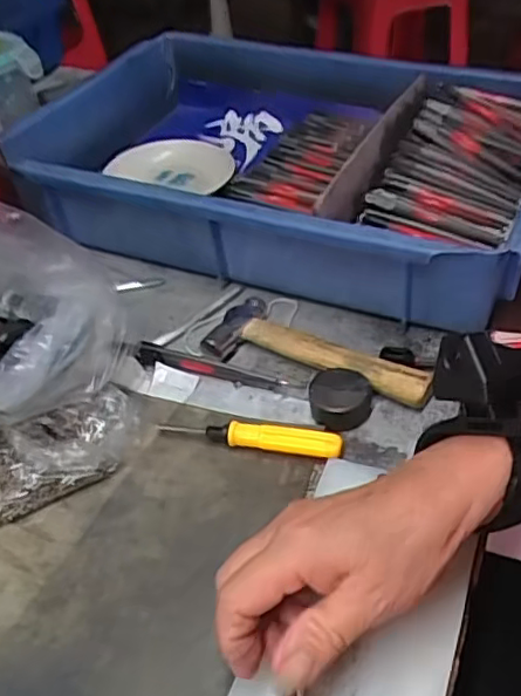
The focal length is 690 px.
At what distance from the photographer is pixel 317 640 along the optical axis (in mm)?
268

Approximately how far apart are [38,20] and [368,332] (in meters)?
0.683

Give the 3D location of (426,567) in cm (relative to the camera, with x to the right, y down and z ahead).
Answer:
(6.7, 8.9, 27.0)

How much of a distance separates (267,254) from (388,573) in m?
0.293

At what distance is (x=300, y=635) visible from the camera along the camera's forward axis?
269 millimetres

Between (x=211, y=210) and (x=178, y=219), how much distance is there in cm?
3.7

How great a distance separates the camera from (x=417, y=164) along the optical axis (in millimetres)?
561

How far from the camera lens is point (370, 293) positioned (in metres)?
0.487

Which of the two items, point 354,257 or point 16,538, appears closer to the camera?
point 16,538

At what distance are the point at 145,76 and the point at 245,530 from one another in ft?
1.806

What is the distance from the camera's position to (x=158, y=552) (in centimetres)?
37.6

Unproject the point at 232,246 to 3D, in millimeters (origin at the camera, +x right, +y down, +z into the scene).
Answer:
(-20, -75, 520)

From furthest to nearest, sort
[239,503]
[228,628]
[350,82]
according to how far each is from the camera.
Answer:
1. [350,82]
2. [239,503]
3. [228,628]

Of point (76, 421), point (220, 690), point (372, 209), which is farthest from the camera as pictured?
point (372, 209)

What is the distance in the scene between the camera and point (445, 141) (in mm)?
571

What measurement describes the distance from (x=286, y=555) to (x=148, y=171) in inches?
20.17

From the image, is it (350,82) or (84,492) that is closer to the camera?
(84,492)

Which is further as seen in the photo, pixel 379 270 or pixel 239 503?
pixel 379 270

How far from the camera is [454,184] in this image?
0.555m

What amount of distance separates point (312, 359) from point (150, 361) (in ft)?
0.372

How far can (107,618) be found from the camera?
13.83 inches

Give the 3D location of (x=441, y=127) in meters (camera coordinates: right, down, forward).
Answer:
(0.153, -0.185, 0.580)

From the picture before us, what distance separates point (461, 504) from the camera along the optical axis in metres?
0.279
